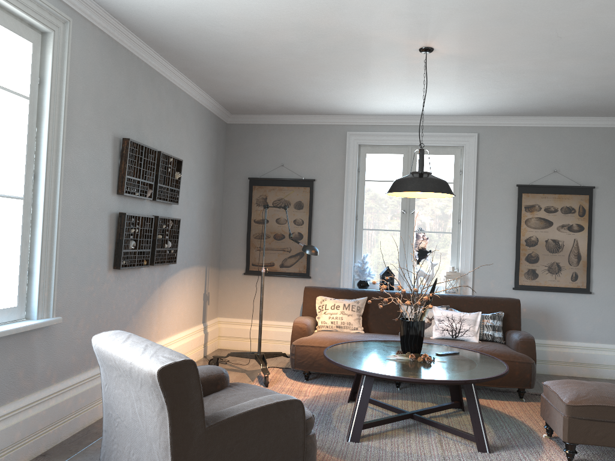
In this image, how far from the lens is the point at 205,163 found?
18.6 feet

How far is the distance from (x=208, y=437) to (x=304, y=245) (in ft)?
8.45

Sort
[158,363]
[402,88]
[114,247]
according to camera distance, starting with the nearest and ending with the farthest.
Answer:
[158,363] → [114,247] → [402,88]

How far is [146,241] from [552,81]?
3620 millimetres

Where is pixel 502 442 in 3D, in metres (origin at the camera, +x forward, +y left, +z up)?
(3.54, -1.30, -1.43)

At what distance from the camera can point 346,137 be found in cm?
610

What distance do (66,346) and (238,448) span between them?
1.61 metres

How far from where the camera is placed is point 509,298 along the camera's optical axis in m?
5.25

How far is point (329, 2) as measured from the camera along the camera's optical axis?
3219 millimetres

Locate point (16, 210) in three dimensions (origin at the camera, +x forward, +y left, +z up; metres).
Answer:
(3.06, 1.67, 0.09)

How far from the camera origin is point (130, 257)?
399cm

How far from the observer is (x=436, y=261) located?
5936 mm

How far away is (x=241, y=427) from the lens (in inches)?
90.9

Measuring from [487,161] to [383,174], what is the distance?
1137 mm

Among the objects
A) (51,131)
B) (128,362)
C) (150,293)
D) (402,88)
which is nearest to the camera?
(128,362)

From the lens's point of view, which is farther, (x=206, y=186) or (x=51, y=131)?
(x=206, y=186)

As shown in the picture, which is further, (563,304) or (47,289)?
(563,304)

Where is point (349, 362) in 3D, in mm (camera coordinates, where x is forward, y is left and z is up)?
(3602, -286, -915)

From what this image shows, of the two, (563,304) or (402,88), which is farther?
(563,304)

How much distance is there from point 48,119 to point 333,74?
2400 mm

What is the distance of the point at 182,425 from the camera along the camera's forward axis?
7.01 feet

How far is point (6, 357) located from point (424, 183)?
8.96 feet

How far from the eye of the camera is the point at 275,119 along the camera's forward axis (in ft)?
20.3
